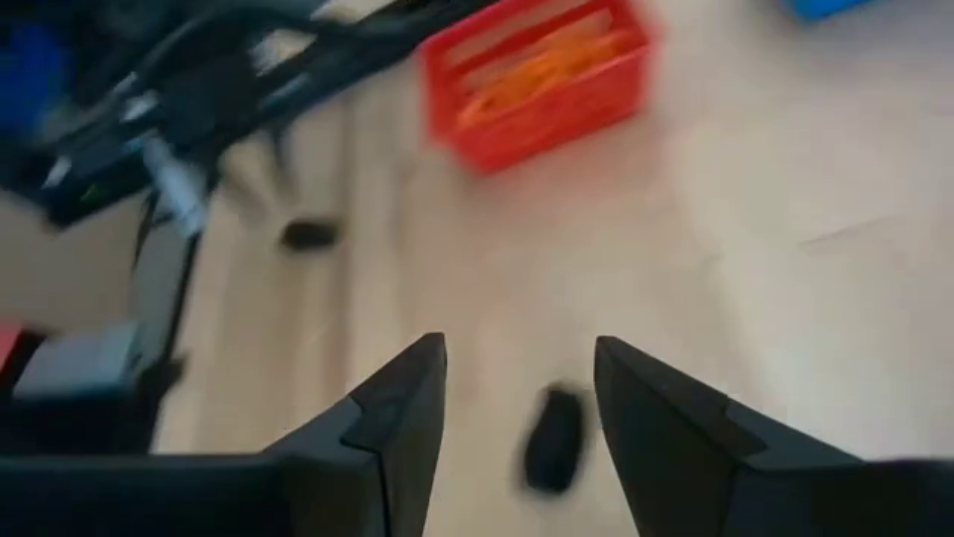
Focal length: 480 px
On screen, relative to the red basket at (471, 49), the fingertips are lower.
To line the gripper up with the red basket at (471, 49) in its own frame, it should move 1.8cm to the left and 8.6cm up.
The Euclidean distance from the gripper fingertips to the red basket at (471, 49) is 33.3cm.
